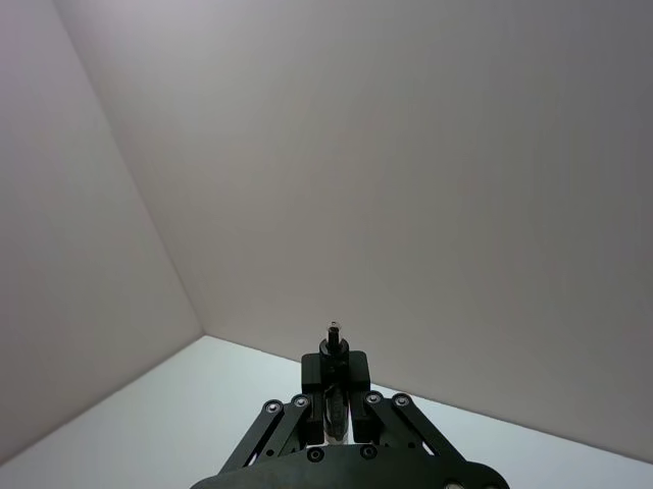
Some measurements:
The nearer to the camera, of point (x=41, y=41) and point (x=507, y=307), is point (x=507, y=307).
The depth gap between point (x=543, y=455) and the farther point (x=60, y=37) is 328 mm.
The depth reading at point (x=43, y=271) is 744 mm.
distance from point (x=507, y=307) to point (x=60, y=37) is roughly 896 mm
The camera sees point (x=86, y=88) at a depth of 788 mm.
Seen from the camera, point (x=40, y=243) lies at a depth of 741 mm.
